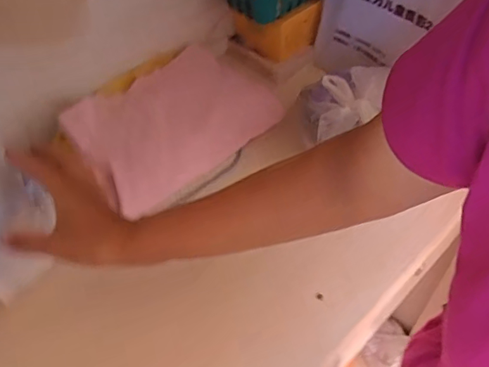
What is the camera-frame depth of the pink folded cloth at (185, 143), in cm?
71.3
